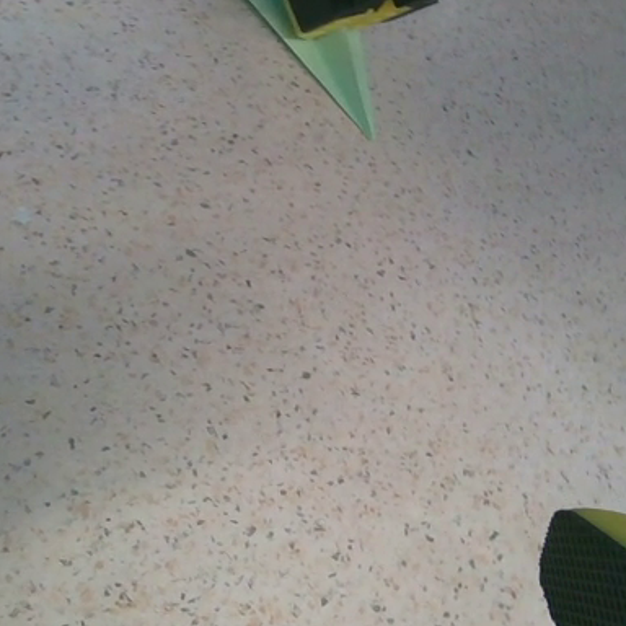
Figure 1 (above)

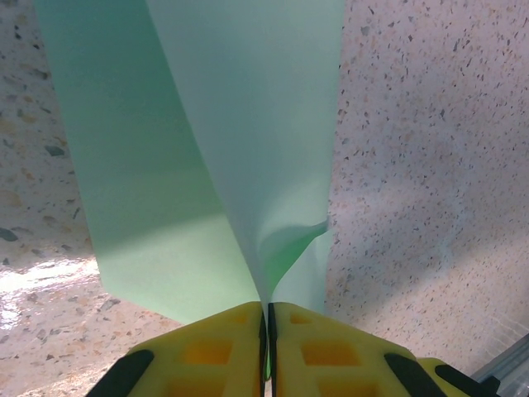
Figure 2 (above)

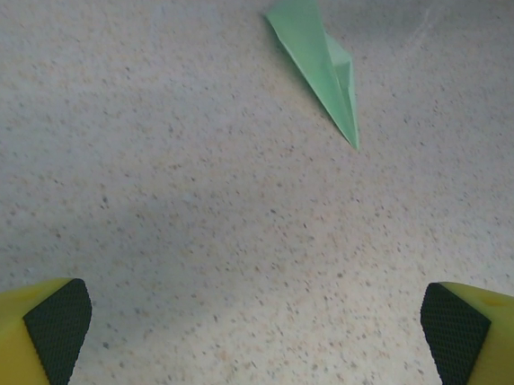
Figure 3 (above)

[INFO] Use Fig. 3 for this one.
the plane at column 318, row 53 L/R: Right.
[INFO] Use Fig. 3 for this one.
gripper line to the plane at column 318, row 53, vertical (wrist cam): Up by 1.4 cm.
